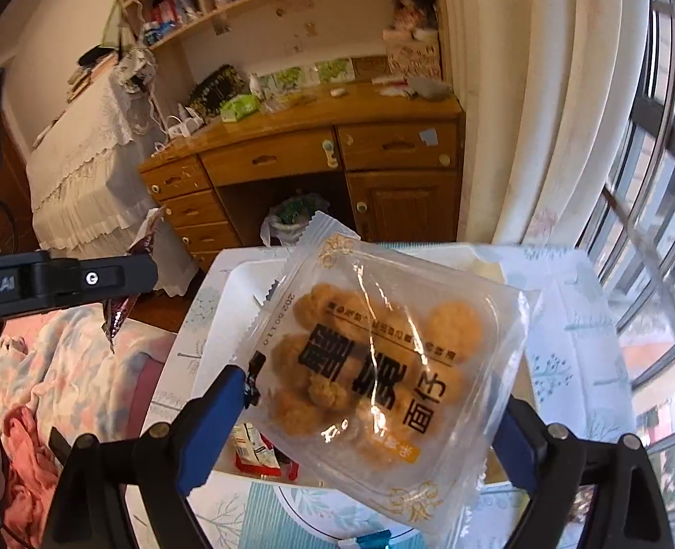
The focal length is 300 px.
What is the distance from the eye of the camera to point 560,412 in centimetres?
23.3

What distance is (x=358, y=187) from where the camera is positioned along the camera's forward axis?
0.883m

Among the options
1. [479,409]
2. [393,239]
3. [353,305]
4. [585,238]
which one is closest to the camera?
[479,409]

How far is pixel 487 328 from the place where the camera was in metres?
0.089

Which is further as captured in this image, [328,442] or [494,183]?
[494,183]

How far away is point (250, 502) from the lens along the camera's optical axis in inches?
9.64

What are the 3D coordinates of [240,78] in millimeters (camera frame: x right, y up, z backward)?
(-457, 894, -1101)

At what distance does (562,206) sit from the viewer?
30.7 cm

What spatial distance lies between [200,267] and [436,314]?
1603mm

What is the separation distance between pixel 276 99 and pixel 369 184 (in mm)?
520

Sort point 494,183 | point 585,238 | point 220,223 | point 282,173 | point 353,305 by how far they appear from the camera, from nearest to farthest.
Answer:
point 353,305 < point 494,183 < point 585,238 < point 282,173 < point 220,223

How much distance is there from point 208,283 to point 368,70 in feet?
3.490

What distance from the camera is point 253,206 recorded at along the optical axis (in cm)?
123.5

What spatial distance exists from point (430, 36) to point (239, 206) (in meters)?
0.991

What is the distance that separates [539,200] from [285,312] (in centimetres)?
37.2

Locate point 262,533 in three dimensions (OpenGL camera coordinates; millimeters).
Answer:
(-85, -271, -219)

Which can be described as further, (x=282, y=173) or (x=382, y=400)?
(x=282, y=173)

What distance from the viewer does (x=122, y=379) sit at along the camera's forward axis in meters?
0.493

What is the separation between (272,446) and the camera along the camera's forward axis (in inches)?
9.72

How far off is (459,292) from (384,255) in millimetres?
32

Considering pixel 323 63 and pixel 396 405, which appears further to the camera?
pixel 323 63

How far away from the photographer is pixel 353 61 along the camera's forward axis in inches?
39.48

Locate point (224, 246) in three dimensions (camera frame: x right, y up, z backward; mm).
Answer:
(-489, 122, -1226)
